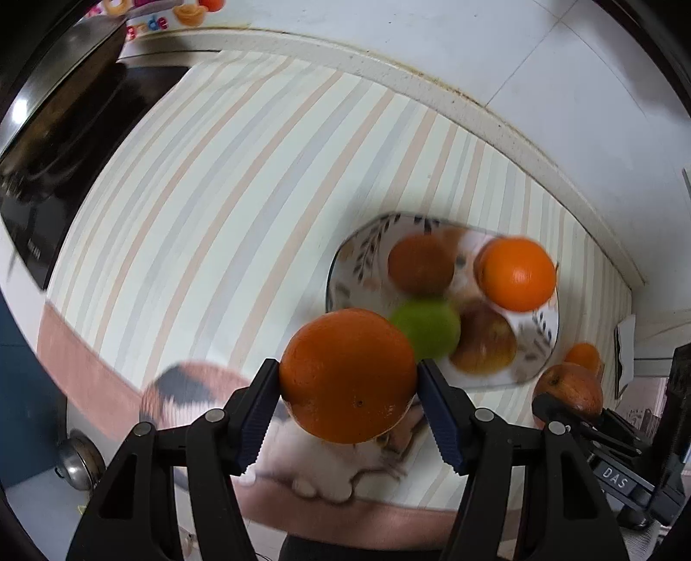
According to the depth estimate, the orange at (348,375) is 0.096 metres from the camera.
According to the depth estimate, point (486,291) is 0.225 metres from the camera.
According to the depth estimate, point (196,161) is 0.235 metres from the camera.
